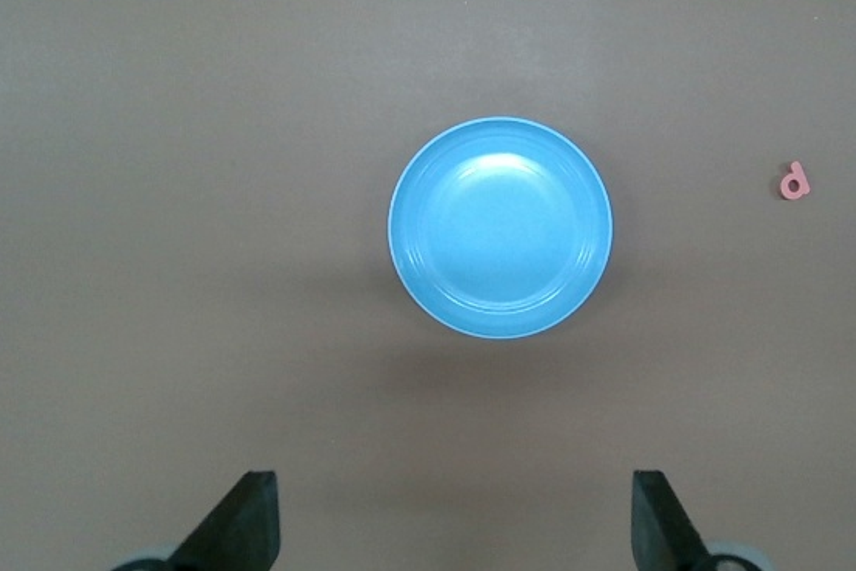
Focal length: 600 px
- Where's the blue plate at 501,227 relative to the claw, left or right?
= right
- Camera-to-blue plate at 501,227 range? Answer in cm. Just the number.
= 55.2
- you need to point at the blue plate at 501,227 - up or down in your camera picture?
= up
